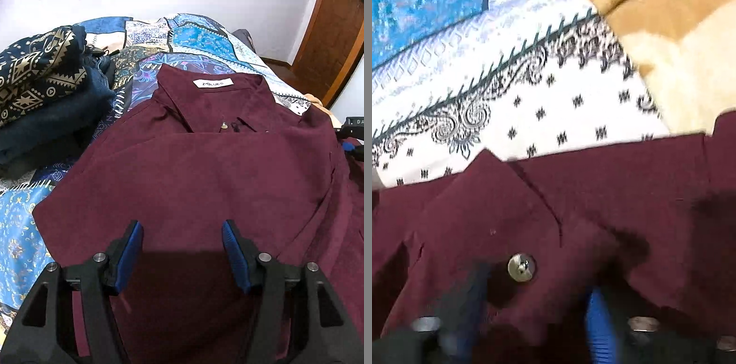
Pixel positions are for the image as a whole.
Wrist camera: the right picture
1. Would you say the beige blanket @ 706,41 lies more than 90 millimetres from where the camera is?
Yep.
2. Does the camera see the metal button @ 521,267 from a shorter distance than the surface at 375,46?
Yep.
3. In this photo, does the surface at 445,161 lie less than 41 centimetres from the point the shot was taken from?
Yep.
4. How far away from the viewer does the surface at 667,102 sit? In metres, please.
0.130
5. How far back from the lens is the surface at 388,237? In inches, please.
6.3
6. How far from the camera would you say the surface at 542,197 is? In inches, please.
5.1
